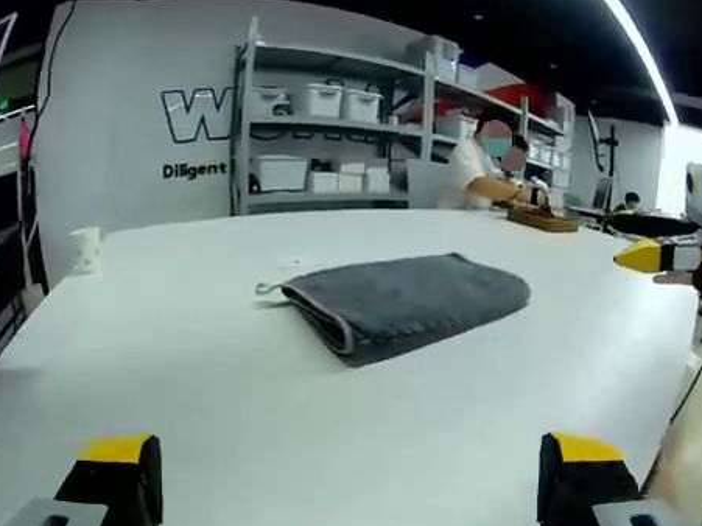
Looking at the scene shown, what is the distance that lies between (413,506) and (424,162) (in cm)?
203.9

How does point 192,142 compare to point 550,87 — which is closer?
point 192,142

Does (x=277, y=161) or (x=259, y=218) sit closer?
(x=259, y=218)

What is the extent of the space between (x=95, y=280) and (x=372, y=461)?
575 millimetres

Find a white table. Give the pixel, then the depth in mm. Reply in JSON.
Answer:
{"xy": [308, 438], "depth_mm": 207}

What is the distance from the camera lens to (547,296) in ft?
1.64

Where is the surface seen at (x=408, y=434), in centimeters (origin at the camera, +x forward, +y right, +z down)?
(21.3, 4.3, 12.4)

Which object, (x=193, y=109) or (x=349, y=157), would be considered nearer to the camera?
(x=193, y=109)

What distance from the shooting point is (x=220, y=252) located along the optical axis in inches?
25.77

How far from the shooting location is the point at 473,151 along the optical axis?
1.71 meters

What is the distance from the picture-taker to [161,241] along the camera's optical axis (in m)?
0.75

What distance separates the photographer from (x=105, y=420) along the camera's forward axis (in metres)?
0.18

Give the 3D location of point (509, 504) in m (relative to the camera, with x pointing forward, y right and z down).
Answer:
(0.145, 0.101, 0.147)

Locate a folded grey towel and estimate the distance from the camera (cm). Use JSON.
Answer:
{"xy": [402, 301], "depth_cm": 37.2}

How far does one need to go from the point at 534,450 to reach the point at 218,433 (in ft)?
0.77

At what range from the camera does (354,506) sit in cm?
15.3

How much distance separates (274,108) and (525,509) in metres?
2.41

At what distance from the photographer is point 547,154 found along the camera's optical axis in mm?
3603

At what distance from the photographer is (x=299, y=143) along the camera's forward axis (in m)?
2.79
